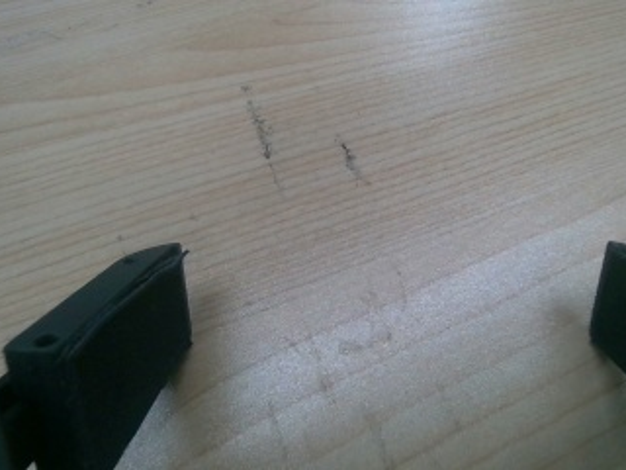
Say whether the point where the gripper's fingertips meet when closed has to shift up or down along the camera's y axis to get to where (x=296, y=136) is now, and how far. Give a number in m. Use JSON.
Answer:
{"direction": "up", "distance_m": 0.035}

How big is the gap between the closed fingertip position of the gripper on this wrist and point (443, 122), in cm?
4.5

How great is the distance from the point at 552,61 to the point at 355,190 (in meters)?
0.080

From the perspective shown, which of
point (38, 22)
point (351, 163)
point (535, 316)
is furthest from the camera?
point (38, 22)

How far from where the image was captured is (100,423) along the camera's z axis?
0.064 m

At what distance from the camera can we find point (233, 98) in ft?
0.430

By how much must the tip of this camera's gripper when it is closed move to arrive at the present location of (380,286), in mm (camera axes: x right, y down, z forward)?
(-2, 6, -10)

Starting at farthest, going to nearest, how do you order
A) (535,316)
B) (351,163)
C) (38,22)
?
(38,22), (351,163), (535,316)

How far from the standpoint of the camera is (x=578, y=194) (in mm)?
108

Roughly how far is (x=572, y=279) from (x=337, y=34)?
104 millimetres

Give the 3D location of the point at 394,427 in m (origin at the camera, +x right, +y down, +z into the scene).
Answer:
(0.017, 0.040, 0.087)

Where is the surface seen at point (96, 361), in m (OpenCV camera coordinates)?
(-0.031, 0.018, 0.063)

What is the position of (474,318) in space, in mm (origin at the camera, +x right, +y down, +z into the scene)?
(38, 19, 96)

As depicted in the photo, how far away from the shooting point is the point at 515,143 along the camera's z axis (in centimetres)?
11.6

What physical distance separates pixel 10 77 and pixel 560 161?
0.559 ft

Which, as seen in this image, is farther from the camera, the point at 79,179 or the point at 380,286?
the point at 79,179

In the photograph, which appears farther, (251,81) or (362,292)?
(251,81)

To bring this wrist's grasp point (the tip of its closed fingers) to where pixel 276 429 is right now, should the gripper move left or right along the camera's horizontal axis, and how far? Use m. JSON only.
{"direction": "left", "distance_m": 0.026}

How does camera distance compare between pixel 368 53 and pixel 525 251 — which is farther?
pixel 368 53

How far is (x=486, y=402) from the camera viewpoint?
0.088 metres

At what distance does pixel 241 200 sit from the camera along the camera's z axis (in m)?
0.115

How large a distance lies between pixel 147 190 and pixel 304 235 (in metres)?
0.045

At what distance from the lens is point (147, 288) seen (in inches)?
2.92

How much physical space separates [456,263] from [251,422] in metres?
0.059

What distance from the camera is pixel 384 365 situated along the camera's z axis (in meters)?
0.093

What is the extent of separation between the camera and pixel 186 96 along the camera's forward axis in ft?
0.435
